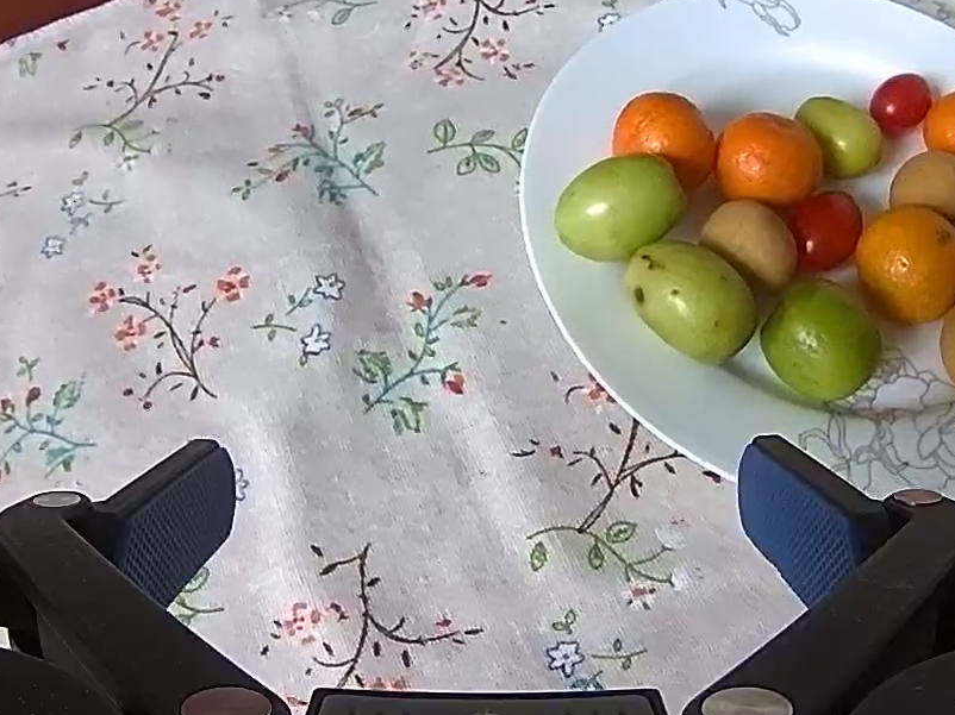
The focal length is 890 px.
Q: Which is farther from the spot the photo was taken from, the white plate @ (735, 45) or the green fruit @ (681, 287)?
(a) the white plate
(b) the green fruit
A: a
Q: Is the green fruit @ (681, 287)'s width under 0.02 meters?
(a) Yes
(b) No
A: b
